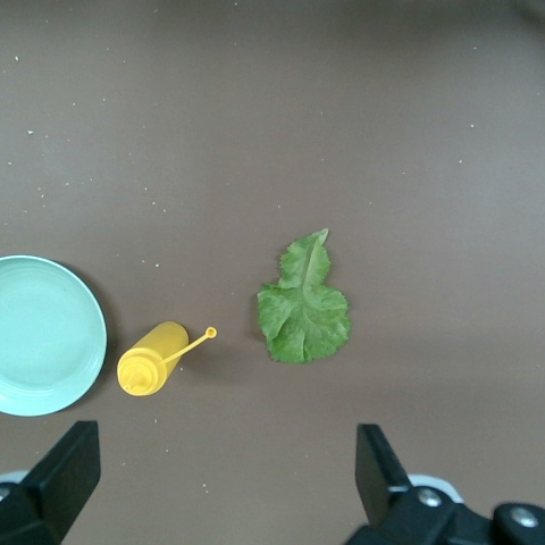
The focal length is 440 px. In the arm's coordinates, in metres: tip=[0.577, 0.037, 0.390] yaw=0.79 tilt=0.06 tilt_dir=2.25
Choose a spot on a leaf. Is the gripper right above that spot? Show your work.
Leaf: at (304, 320)
Going straight down, the gripper lands at: (248, 306)
Gap right in the picture ≈ 0.069 m
Gap up in the picture ≈ -0.017 m
Picture right, in the arm's axes = (cos(yaw), sin(yaw)) = (cos(0.79), sin(0.79)) = (0.704, 0.710)
Picture up, in the arm's axes = (-sin(yaw), cos(yaw)) = (-0.710, 0.704)
Move = gap right × picture right + gap up × picture up = 0.069 × (0.704, 0.710) + (-0.017) × (-0.710, 0.704) = (0.061, 0.037) m
Goal = tip + move = (0.577, 0.037) + (0.061, 0.037) = (0.638, 0.074) m
Length of the move = √(0.061² + 0.037²) = 0.071 m
Lined up (within 0.02 m)? 0.071 ≥ 0.02, so no
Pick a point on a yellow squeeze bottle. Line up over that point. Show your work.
Yellow squeeze bottle: at (145, 366)
Going straight down, the gripper lands at: (248, 306)
Gap right in the picture ≈ -0.092 m
Gap up in the picture ≈ -0.035 m
Picture right, in the arm's axes = (cos(yaw), sin(yaw)) = (cos(0.79), sin(0.79)) = (0.704, 0.710)
Picture up, in the arm's axes = (-sin(yaw), cos(yaw)) = (-0.710, 0.704)
Move = gap right × picture right + gap up × picture up = -0.092 × (0.704, 0.710) + (-0.035) × (-0.710, 0.704) = (-0.040, -0.090) m
Goal = tip + move = (0.577, 0.037) + (-0.040, -0.090) = (0.537, -0.053) m
Length of the move = √((-0.040)² + (-0.090)²) = 0.098 m
Lined up to begin with (within 0.02 m)? 0.098 ≥ 0.02, so no
